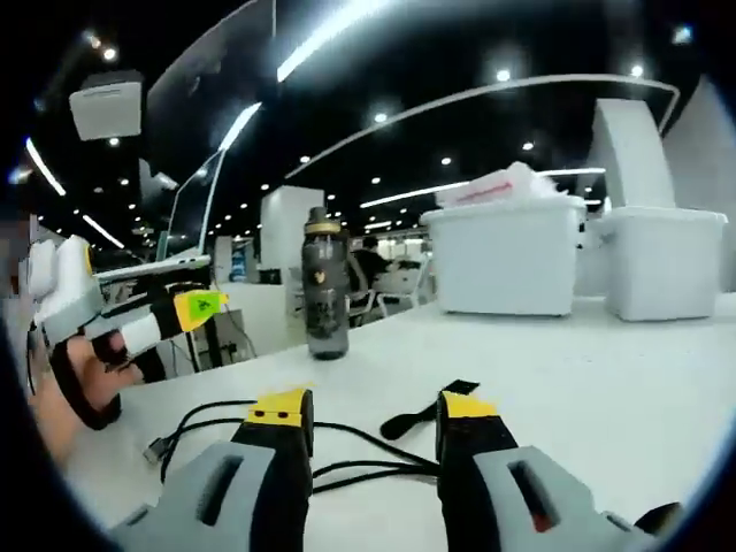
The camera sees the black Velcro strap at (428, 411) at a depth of 0.21 m.
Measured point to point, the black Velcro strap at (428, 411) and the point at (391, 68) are 2.97 m apart.
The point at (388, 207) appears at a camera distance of 5.58 m.
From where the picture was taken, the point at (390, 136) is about 3.39 m away.
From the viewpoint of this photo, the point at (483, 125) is 2.87 m away.
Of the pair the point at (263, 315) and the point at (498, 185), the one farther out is the point at (263, 315).
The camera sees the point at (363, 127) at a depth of 3.06 m.
